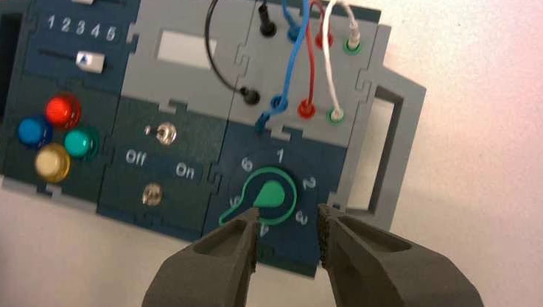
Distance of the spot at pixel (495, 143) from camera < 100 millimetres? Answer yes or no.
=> No
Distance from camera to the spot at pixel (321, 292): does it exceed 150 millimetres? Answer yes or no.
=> Yes
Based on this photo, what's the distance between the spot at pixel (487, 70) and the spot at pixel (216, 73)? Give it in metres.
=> approx 0.27 metres
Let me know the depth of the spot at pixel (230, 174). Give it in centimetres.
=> Somewhere near 26 centimetres.
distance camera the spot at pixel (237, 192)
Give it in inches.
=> 10 inches or so.
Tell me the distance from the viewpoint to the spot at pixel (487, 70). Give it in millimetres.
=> Roughly 315 millimetres from the viewpoint.
